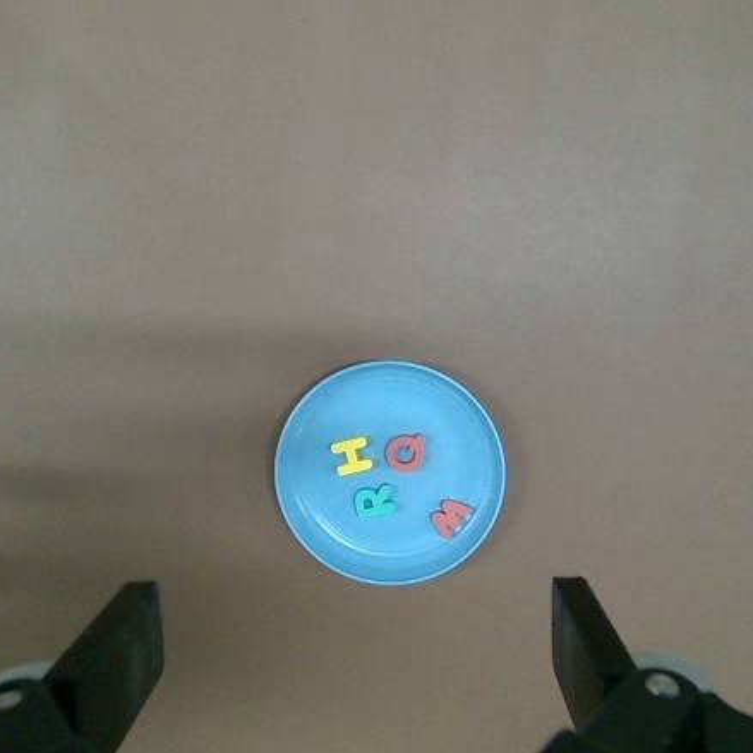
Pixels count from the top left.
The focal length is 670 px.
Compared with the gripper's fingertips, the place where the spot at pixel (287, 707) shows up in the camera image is lower.
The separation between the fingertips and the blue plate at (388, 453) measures 42 centimeters.
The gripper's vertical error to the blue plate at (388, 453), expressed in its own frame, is 8 centimeters down.
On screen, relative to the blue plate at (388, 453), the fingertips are lower.
